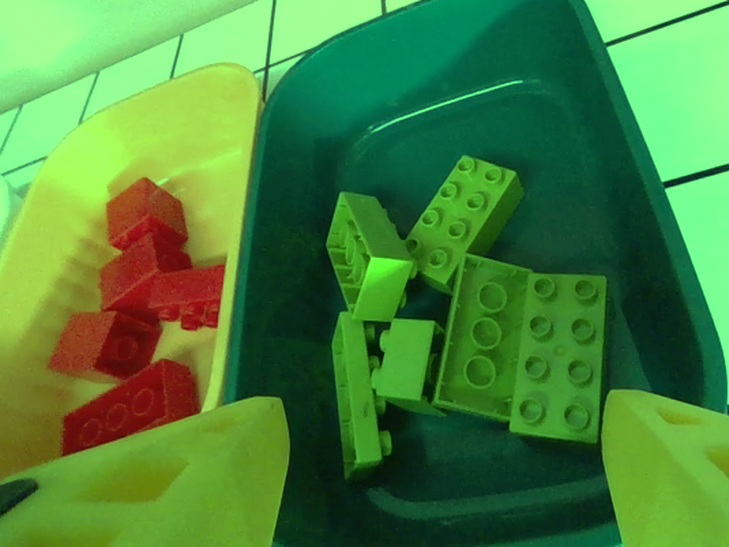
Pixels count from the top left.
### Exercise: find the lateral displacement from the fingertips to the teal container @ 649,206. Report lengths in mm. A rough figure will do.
69 to the right

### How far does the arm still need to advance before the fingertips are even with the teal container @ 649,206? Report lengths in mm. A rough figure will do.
93

